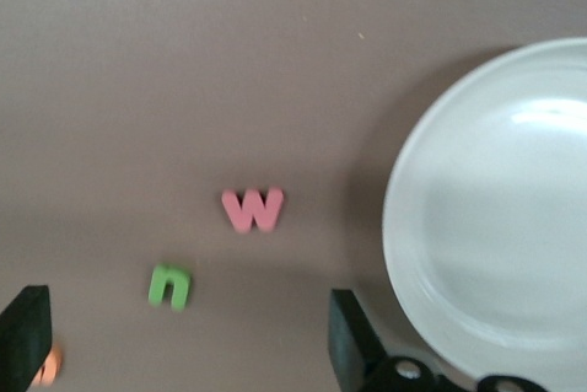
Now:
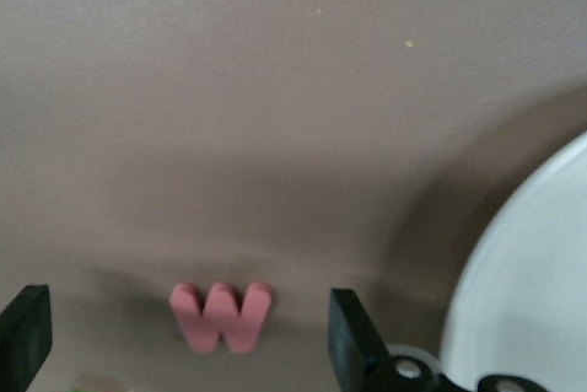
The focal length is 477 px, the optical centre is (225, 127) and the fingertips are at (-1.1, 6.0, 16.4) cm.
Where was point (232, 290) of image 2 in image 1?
[259, 192]
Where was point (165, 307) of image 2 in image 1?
[217, 203]
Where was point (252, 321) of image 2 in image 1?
[272, 209]
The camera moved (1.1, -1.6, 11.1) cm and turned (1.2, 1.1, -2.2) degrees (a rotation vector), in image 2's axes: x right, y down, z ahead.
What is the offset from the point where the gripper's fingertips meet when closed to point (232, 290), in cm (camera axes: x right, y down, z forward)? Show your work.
In image 1: (259, 192)
Lens distortion: small
With the camera's turn undone = (259, 192) rotated by (-1.2, -1.1, 2.2) degrees = (247, 203)
Parallax in y = 203 - 290 = -87 px
Pixels from centre = 203 - 127 = 76 px
Depth = (focal length * move down - pixels from centre * move ahead) / parallax = (477 * (-1.6) - 76 * 11.1) / (-87) = (-763.2 - 843.6) / (-87) = -1606.8 / (-87) = 18.5 cm
Right of the camera = (x - centre x) * depth / focal length = (232 - 225) * 18.5 / 477 = 0.3 cm
Down from the camera = (y - centre y) * depth / focal length = (290 - 127) * 18.5 / 477 = 6.3 cm
Offset = (right, down, depth) - fingertips = (0.3, 6.3, 18.5) - (-1.1, 6.0, 16.4) = (1.4, 0.3, 2.1) cm
Would closing now pinch that exact spot? no
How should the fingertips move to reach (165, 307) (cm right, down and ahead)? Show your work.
In image 1: (217, 203)
Lens distortion: small
With the camera's turn undone = (217, 203) rotated by (-1.2, -1.1, 2.2) degrees = (205, 213)
Parallax in y = 213 - 307 = -94 px
Pixels from centre = 213 - 127 = 86 px
Depth = (focal length * move down - pixels from centre * move ahead) / parallax = (477 * (-1.6) - 86 * 11.1) / (-94) = (-763.2 - 954.6) / (-94) = -1717.8 / (-94) = 18.3 cm
Right of the camera = (x - centre x) * depth / focal length = (165 - 225) * 18.3 / 477 = -2.3 cm
Down from the camera = (y - centre y) * depth / focal length = (307 - 127) * 18.3 / 477 = 6.9 cm
Offset = (right, down, depth) - fingertips = (-2.3, 6.9, 18.3) - (-1.1, 6.0, 16.4) = (-1.2, 0.9, 1.9) cm
Would closing now pinch that exact spot? no
